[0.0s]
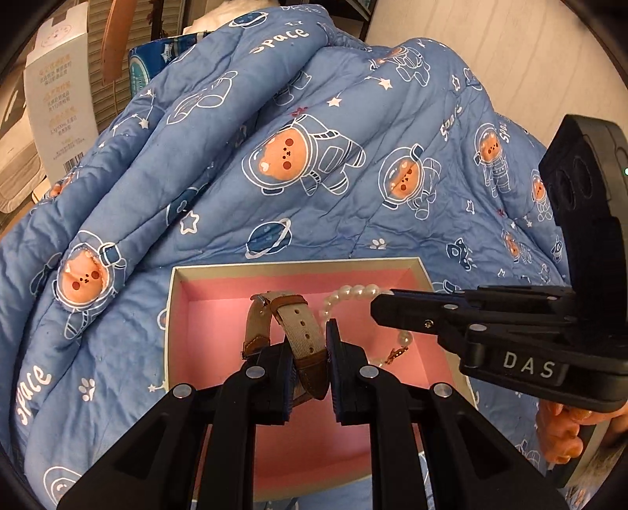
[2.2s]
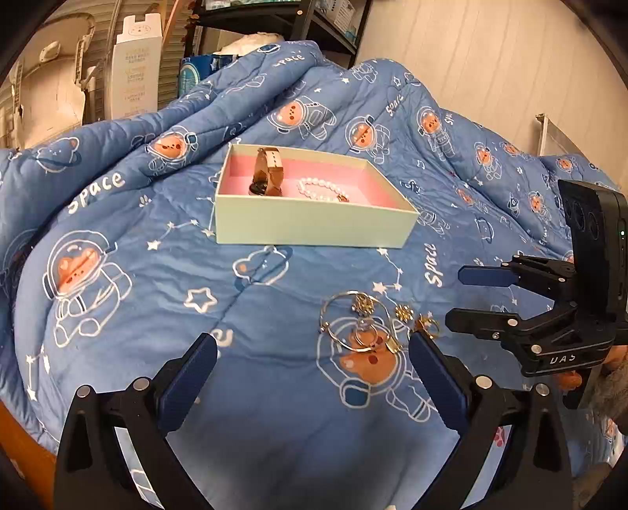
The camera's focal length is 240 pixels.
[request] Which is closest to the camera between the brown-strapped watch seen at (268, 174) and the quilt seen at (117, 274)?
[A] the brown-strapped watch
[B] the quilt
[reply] [B] the quilt
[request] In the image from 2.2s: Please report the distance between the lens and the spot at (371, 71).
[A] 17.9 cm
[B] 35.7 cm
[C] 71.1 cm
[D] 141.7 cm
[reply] [B] 35.7 cm
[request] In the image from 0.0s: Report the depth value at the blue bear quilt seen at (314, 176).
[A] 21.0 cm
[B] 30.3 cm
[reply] [A] 21.0 cm
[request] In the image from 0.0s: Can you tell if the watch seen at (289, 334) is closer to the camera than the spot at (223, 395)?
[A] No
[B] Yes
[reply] [A] No
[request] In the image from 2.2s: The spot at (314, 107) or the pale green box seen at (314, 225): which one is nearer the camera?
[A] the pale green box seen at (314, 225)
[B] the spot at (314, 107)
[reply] [A] the pale green box seen at (314, 225)
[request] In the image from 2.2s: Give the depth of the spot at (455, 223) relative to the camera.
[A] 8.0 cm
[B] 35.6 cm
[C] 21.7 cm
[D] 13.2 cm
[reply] [B] 35.6 cm
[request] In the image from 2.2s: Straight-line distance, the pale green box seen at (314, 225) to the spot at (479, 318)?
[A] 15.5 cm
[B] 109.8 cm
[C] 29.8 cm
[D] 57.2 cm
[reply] [A] 15.5 cm
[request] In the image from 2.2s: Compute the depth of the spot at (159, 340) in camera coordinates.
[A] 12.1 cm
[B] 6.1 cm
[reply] [A] 12.1 cm
